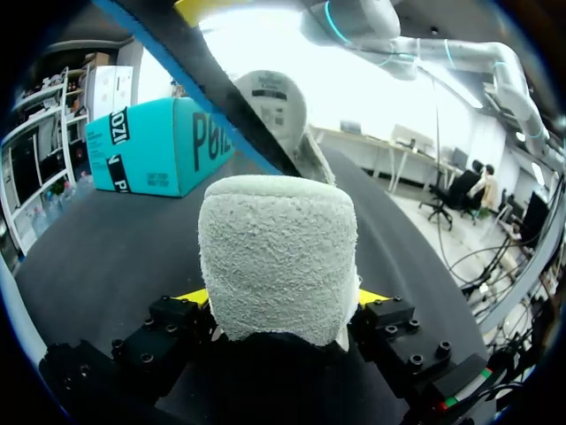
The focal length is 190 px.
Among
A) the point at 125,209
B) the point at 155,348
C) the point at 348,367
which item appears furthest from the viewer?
the point at 125,209

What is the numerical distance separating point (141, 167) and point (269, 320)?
31.0cm

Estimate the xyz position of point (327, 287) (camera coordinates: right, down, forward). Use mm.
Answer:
(16, 25, 62)

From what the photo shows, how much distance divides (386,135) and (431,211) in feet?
4.90

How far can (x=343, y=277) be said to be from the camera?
64 millimetres

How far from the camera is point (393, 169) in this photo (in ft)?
8.72

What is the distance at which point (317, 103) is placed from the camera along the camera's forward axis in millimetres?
2510

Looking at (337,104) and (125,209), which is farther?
(337,104)

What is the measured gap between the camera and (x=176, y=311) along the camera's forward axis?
67 mm

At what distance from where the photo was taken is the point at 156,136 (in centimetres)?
20.7

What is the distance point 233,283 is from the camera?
0.06 meters

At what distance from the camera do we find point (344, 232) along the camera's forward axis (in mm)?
60

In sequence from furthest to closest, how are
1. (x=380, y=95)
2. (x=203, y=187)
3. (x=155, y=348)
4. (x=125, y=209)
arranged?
(x=380, y=95), (x=203, y=187), (x=125, y=209), (x=155, y=348)

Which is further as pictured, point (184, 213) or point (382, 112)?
point (382, 112)

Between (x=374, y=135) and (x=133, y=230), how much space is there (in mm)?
3392

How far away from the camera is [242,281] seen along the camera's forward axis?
61mm

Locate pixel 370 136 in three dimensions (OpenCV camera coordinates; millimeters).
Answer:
(1310, -1235, 2444)

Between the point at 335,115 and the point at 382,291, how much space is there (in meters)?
3.07

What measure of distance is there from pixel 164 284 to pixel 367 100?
3.36m

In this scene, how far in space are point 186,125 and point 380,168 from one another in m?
3.60

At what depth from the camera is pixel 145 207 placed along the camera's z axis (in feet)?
0.76

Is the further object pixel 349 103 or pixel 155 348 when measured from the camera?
pixel 349 103

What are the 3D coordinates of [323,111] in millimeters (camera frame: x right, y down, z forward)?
(620, -1691, 2574)
